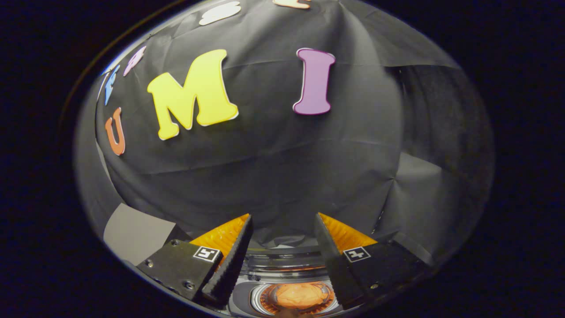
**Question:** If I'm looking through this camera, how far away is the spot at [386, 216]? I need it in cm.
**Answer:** 49

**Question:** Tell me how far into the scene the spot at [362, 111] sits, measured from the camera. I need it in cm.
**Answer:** 43

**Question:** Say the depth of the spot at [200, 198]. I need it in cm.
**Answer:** 62

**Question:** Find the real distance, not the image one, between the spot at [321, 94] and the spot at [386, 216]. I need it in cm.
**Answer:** 67

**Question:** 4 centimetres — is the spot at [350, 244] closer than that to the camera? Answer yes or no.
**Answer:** No.

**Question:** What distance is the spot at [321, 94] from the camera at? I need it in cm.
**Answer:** 44

